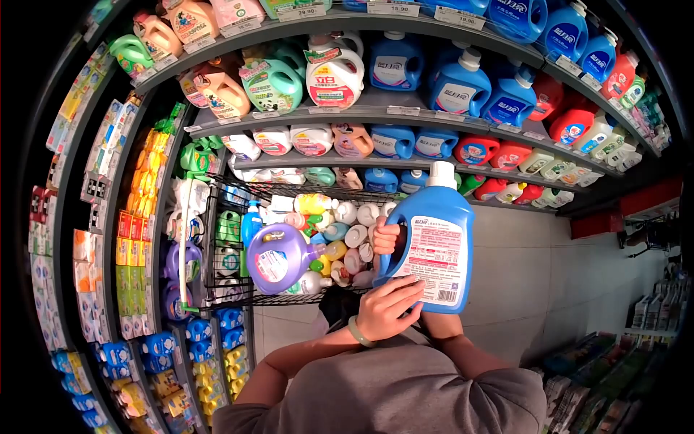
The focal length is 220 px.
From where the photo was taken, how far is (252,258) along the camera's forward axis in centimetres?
74.2

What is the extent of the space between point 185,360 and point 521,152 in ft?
6.559

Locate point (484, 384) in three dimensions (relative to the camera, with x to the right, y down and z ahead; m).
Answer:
(0.155, 0.202, 0.183)

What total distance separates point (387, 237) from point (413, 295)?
125 mm

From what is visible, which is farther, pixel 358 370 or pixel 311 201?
pixel 311 201

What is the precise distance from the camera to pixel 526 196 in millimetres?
1279

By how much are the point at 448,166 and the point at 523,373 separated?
0.365 m

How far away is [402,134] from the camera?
0.867 meters

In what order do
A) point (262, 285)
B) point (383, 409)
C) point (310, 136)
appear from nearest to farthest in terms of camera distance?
point (383, 409) < point (262, 285) < point (310, 136)

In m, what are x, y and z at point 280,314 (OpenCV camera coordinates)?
(-0.593, 0.709, 1.493)

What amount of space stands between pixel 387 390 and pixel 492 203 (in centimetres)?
163.5

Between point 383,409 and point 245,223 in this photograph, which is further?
point 245,223

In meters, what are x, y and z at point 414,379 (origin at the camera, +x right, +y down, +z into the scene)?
(0.070, 0.200, 0.220)

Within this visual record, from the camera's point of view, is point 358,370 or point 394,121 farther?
point 394,121

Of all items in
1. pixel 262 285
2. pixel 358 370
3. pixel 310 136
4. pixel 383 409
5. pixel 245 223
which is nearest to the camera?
pixel 383 409

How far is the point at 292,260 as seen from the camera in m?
0.755

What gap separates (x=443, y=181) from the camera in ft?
1.243

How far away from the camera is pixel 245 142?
92.5cm

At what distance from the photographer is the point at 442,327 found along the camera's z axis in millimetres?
397

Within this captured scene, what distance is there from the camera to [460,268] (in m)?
0.337

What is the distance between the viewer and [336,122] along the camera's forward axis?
0.826m

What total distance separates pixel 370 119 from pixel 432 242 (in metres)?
0.576

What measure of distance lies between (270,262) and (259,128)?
0.599 m
